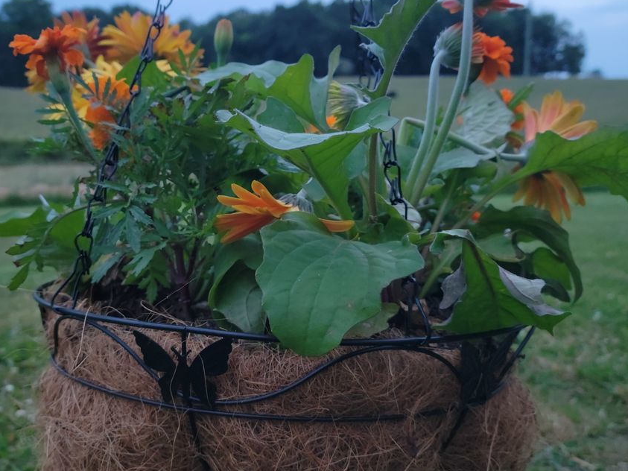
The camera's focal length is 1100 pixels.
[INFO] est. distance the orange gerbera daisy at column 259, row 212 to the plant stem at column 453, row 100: 8.1 in
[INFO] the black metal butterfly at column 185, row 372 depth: 28.8 in
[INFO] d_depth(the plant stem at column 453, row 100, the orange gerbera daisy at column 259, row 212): 4.4 in
